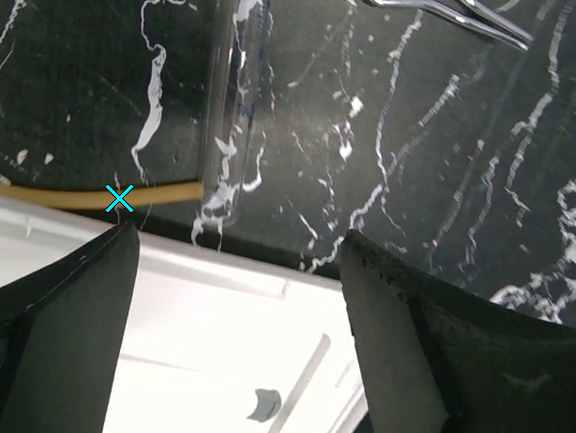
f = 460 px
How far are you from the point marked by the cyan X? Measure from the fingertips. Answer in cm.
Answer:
9.1
